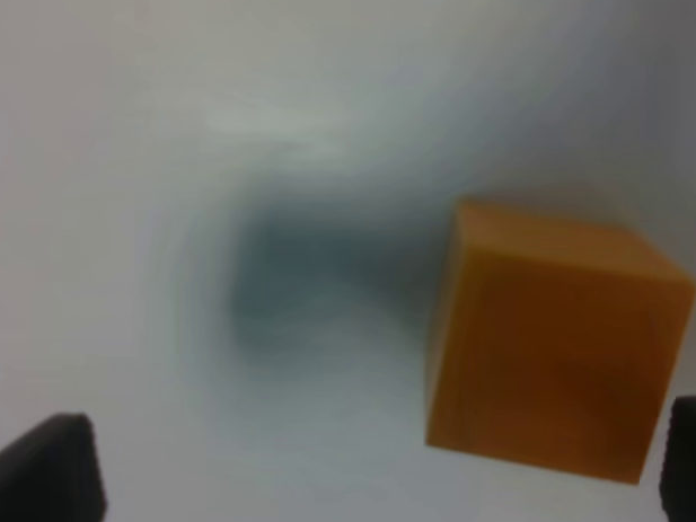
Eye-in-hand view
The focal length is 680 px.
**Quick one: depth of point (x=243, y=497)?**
around 19.6 centimetres

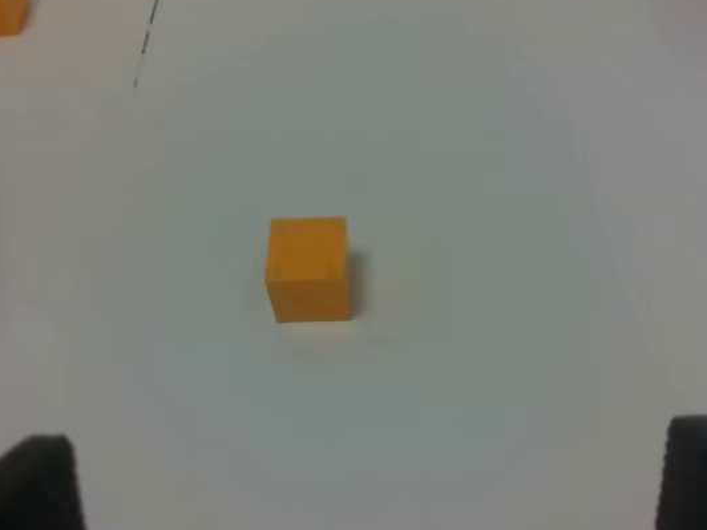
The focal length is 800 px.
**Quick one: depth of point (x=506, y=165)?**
around 49.9 centimetres

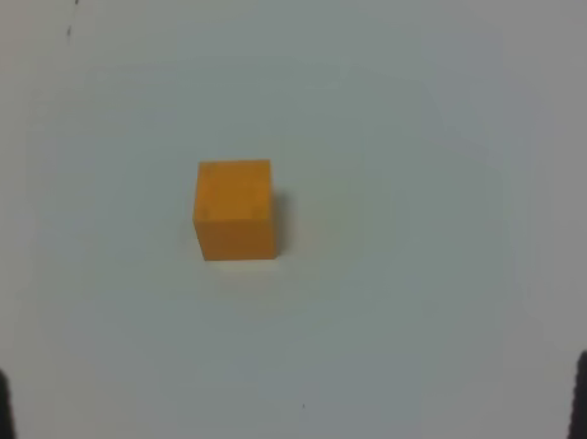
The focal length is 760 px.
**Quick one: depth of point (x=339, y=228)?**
around 44.4 centimetres

